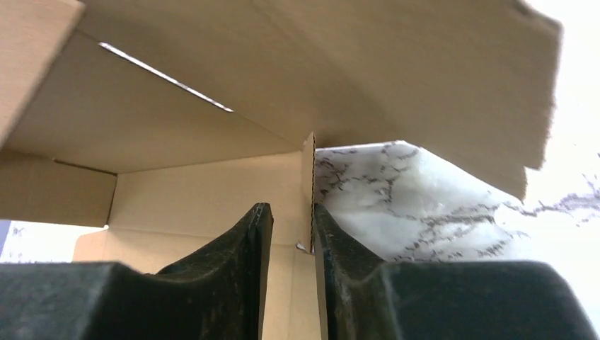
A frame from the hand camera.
To grab the paper box located at (134, 156), do I steer left or right?
A) right
B) left
Answer: B) left
In gripper-forward terms, how far away is the paper box located at (134, 156) from the tips?
A) 12.8 cm
B) 8.7 cm
Answer: B) 8.7 cm
